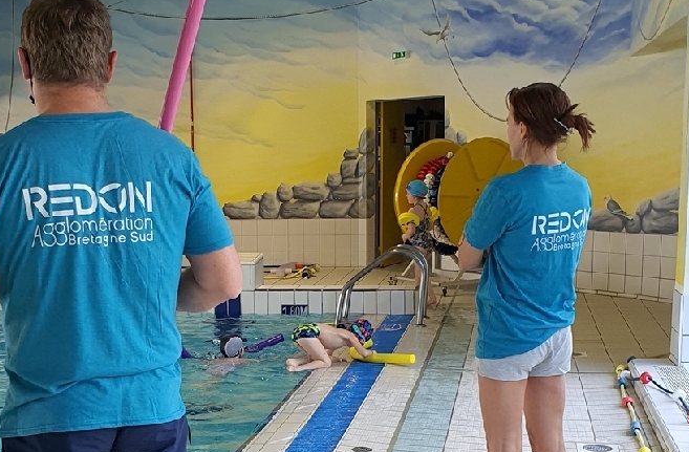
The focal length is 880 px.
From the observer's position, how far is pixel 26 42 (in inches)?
63.2

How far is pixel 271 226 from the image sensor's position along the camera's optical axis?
35.9ft

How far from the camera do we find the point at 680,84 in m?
8.38

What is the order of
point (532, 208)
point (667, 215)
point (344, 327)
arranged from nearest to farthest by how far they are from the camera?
point (532, 208) < point (344, 327) < point (667, 215)

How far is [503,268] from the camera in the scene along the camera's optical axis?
2556 mm

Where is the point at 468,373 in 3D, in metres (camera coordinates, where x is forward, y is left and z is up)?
(5.82, -0.81, -0.97)

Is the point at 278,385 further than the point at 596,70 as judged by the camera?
No

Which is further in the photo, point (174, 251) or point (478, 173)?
point (478, 173)

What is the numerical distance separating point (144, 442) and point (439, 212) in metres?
5.89

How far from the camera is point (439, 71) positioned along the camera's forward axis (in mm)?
9955

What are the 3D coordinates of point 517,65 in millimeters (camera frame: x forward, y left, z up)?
(9565, -1817, 1691)

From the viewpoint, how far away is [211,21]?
10813 mm

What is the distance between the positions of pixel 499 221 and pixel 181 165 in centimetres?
115

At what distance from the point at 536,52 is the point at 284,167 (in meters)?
3.25

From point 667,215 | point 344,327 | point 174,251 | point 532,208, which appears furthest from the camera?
point 667,215

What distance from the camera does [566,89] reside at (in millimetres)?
9240

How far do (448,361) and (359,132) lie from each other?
16.2 feet

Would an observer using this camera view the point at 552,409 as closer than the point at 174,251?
No

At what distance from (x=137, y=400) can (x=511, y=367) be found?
1290 millimetres

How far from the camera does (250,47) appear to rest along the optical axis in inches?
424

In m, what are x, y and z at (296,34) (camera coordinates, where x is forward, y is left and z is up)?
(10.71, 0.59, 2.31)

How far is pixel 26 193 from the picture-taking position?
1.51 m

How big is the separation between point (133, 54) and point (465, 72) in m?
4.11
